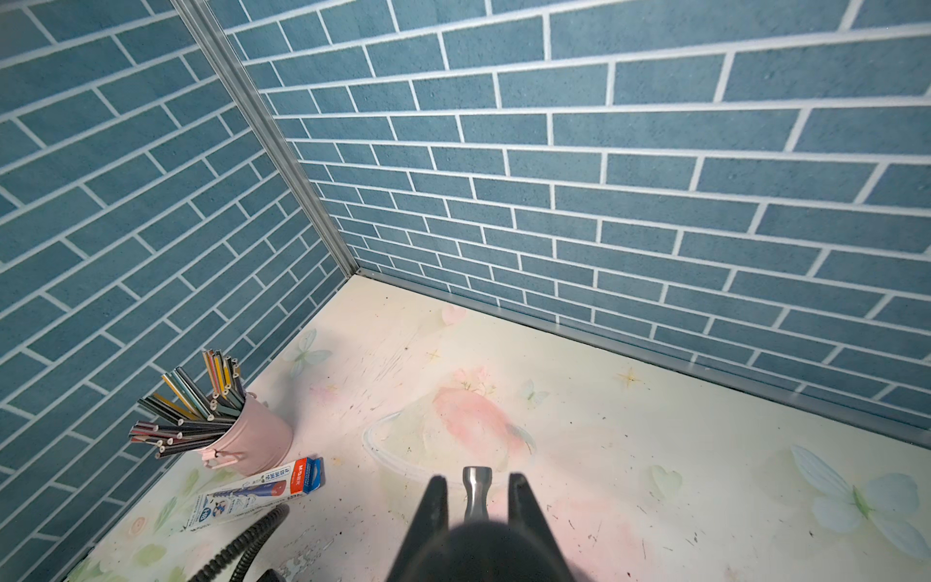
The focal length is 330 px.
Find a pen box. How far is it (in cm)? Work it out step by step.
Position in the image: (224, 504)
Edges: (190, 515), (320, 471)
Size in pixels = √((320 - 190)² + (515 - 471)²) = 137 px
True size ≈ 20.4 cm
Depth = focal length × true size / size in pixels = 330 × 20.4 / 137 = 49.1 cm
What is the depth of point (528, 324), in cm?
61.2
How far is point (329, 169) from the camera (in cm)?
65.0
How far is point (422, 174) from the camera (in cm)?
53.0
